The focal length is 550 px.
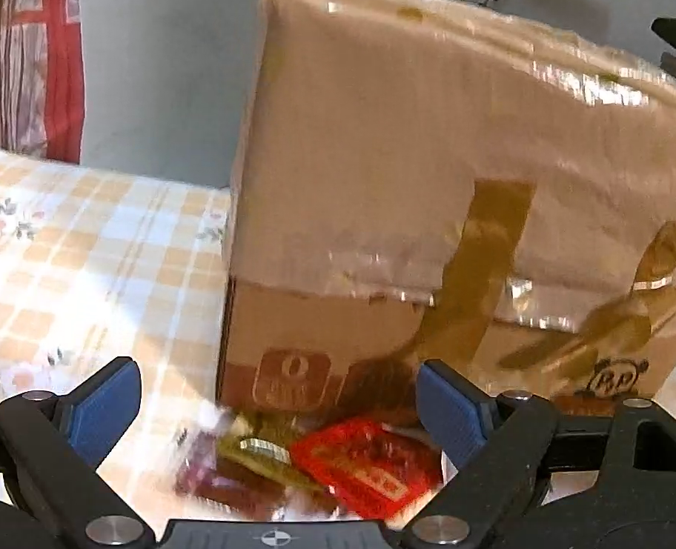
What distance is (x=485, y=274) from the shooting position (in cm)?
25.3

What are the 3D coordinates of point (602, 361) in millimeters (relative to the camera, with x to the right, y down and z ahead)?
(159, 54, 303)

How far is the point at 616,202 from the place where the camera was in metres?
0.24

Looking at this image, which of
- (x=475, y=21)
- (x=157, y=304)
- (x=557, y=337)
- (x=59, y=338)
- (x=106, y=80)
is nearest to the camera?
(x=475, y=21)

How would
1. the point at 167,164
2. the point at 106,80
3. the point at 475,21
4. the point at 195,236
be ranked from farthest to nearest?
the point at 167,164, the point at 106,80, the point at 195,236, the point at 475,21

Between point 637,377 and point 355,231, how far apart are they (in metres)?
0.22

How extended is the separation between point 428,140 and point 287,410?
165mm

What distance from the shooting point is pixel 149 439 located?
0.885 feet

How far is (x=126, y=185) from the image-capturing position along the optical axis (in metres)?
0.48

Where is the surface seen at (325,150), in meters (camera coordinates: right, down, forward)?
(-0.004, -0.049, 0.215)

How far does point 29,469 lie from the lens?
0.07 m

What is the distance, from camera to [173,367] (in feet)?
1.04

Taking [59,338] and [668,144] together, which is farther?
[59,338]

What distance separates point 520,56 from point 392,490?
20.1 cm

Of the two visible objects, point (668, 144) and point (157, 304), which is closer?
point (668, 144)

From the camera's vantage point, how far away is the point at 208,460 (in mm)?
267

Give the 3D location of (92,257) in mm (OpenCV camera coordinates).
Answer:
(-181, -11, 383)

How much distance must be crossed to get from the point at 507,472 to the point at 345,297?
0.18m

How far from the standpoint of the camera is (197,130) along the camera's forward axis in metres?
1.35

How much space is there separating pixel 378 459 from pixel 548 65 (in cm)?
20.0

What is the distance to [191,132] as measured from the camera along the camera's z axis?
134.1cm

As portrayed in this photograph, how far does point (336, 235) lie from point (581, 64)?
0.13 m

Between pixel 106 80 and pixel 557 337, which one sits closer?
pixel 557 337
